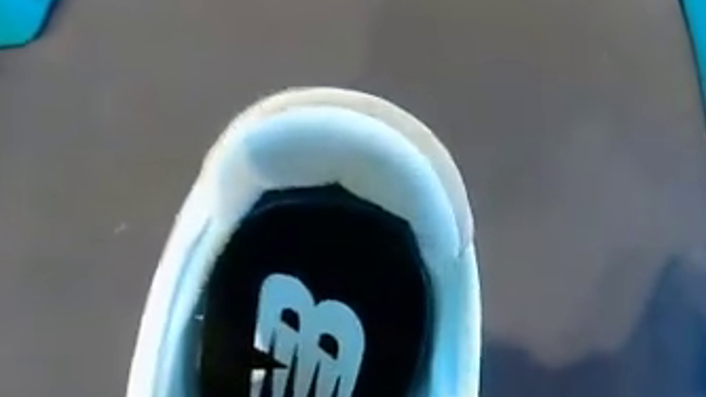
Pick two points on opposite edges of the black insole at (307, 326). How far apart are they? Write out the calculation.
Physical size ≈ 5.4 cm
Endpoints: (203, 326), (428, 326)
Apparent size = 428 − 203 = 225 px
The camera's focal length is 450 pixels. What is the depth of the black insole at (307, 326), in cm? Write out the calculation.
Depth = focal length × physical size / apparent size = 450 × 5.4 / 225 = 10.8 cm
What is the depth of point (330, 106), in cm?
7.2
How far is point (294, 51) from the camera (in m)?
0.190
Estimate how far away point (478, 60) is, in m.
0.185
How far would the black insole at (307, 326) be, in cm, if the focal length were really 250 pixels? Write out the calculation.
Depth = focal length × physical size / apparent size = 250 × 5.4 / 225 = 6.0 cm
